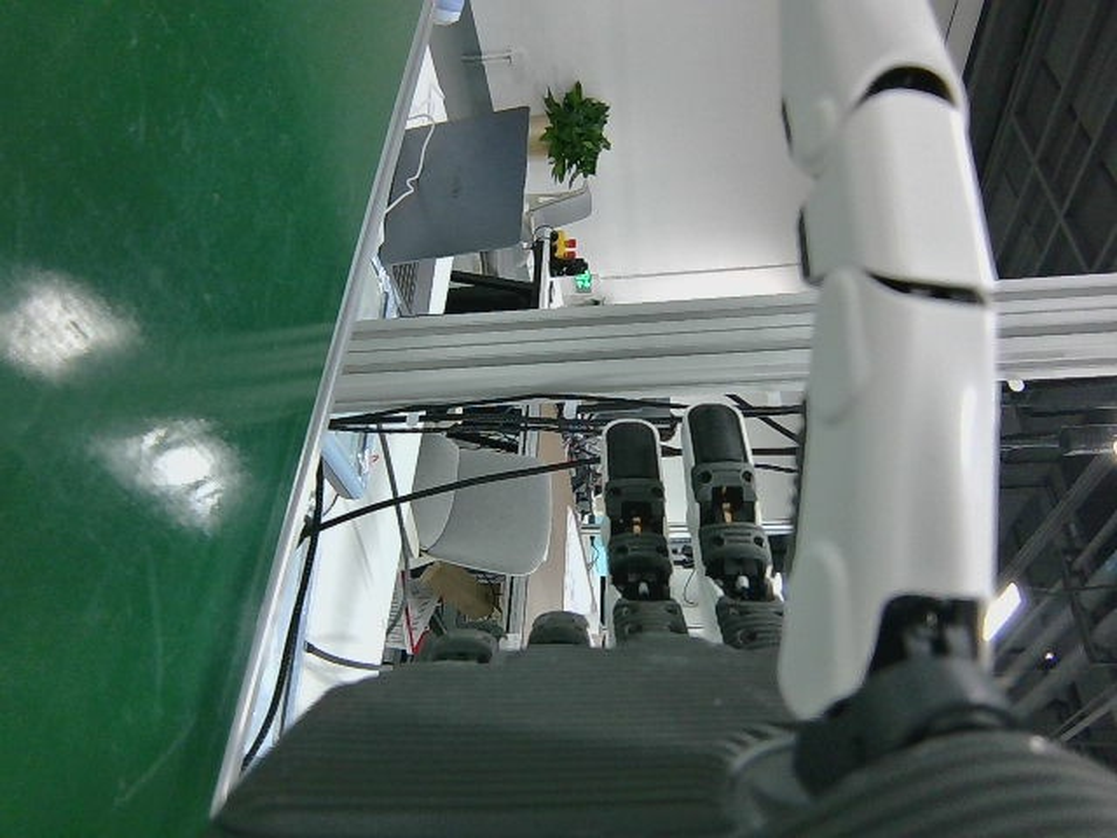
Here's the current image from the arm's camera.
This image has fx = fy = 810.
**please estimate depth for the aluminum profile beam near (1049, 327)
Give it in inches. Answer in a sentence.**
The camera is 18.7 inches from the aluminum profile beam near (1049, 327).

